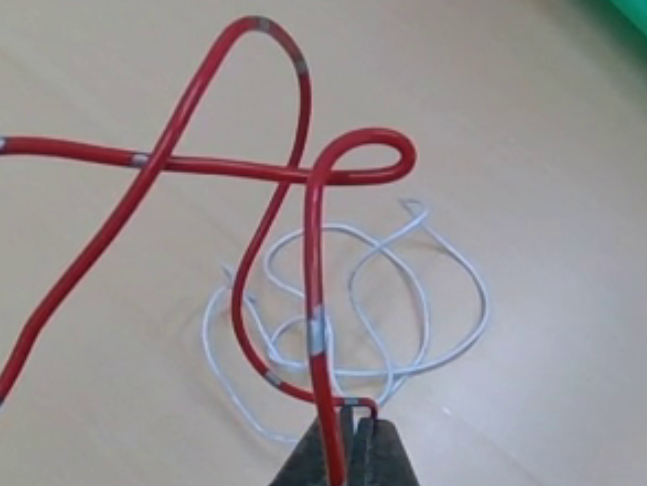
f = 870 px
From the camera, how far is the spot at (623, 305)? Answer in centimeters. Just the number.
34.0
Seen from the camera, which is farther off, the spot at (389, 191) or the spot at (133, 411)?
spot at (389, 191)
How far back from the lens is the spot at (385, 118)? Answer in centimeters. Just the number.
37.9
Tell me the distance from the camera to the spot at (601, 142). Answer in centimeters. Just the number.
38.1
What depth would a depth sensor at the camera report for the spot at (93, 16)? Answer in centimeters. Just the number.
39.6
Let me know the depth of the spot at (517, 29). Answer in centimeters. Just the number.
41.0
